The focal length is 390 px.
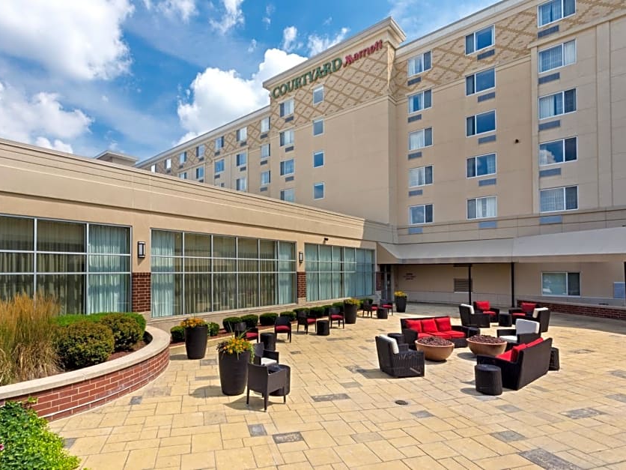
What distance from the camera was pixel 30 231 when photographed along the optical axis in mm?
9822

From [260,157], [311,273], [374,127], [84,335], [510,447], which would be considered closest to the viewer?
[510,447]

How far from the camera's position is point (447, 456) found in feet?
17.1

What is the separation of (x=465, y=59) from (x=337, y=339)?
20.3 metres

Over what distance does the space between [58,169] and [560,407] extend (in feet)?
41.6

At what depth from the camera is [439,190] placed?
25.3m

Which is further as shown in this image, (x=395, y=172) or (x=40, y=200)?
(x=395, y=172)

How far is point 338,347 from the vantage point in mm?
12325

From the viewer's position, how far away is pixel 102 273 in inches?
443

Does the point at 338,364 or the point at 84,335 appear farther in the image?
the point at 338,364

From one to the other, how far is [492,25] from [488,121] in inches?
227

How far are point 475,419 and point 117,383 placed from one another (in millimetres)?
6375

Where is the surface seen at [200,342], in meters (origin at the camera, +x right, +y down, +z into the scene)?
(-3.06, 2.90, 10.47)

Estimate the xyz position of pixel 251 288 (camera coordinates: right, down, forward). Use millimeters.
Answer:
(-2559, 2221, 16185)

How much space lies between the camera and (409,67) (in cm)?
2670

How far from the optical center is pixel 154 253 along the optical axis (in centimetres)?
1261

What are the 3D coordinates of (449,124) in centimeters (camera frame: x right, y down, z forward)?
(873, -709, 2494)

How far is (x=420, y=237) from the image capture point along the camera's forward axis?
84.9 ft

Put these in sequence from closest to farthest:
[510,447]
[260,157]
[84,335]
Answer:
[510,447], [84,335], [260,157]

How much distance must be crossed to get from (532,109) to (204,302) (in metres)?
20.4

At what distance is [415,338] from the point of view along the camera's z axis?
1120 cm

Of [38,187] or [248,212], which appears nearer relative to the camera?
[38,187]

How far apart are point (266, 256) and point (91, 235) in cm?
739
